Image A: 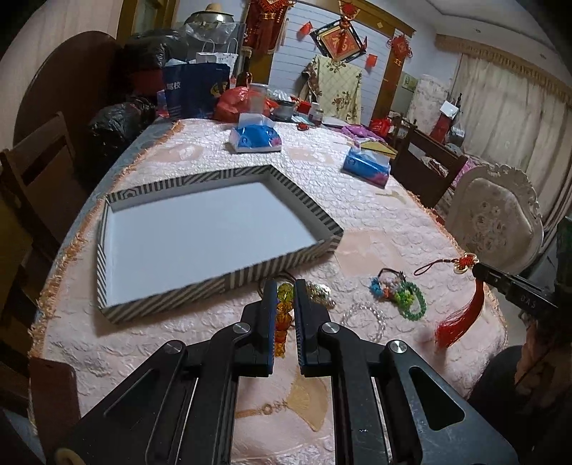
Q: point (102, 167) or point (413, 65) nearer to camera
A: point (102, 167)
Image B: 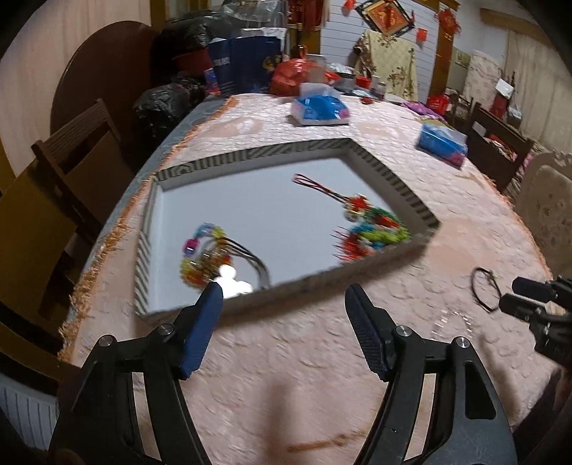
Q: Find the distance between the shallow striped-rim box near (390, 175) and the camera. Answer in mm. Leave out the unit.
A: 284
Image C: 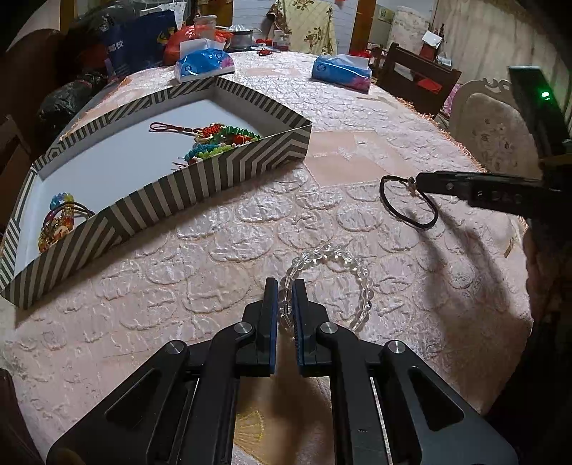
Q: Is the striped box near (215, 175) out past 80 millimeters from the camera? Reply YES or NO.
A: YES.
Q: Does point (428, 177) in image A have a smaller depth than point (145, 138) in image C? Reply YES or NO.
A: NO.
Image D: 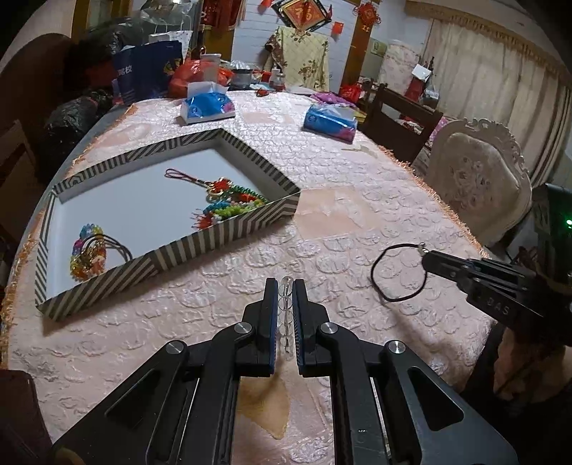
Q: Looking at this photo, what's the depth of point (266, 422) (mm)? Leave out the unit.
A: 122
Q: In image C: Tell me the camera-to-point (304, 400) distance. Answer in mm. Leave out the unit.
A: 92
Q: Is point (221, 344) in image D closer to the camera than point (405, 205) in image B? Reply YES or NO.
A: YES.
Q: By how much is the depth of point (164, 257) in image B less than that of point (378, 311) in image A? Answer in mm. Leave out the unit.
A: 35
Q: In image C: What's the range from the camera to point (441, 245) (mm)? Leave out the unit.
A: 159
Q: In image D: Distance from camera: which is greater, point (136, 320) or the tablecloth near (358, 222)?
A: tablecloth near (358, 222)
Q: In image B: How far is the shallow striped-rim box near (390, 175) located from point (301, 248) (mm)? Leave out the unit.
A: 174
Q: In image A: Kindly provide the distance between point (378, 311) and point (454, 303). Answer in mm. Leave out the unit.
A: 178
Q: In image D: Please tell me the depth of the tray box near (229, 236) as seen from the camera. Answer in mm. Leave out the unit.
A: 229
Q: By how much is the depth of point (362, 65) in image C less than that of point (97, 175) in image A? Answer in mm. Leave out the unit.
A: 263
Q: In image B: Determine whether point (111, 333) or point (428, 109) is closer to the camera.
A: point (111, 333)
